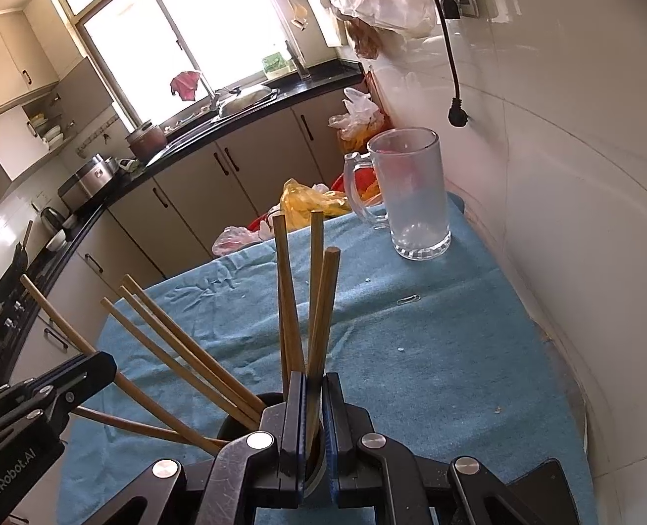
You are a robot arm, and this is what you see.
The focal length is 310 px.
### what is distance between the paper clip at (409, 300) and the surface at (436, 206)
Use a full sentence.
The surface at (436, 206) lies at a distance from the paper clip at (409, 300) of about 113 millimetres.

### Could you estimate how far the paper clip at (409, 300) is from the camera? Use a full sentence.
The z-distance from the camera to the paper clip at (409, 300) is 335 millimetres.

### Compared to the surface at (420, 370), how much farther from the lens is the surface at (141, 160)? Use a full sentence.
With the surface at (420, 370) set to zero depth, the surface at (141, 160) sits at 1245 millimetres.

### How much more remote from the camera is the surface at (316, 198) than the surface at (294, 350)? Use a full sentence.
Along the depth axis, the surface at (316, 198) lies beyond the surface at (294, 350) by 641 millimetres.

### distance camera the surface at (436, 206)
Use a full sentence.
The range from the camera to the surface at (436, 206) is 328 millimetres.

### What's the camera's distance to the surface at (368, 342)? Use a full sentence.
The surface at (368, 342) has a depth from the camera of 311 millimetres.

### what is distance of the surface at (399, 194) to the camera
Use a full sentence.
The image puts the surface at (399, 194) at a depth of 329 millimetres.

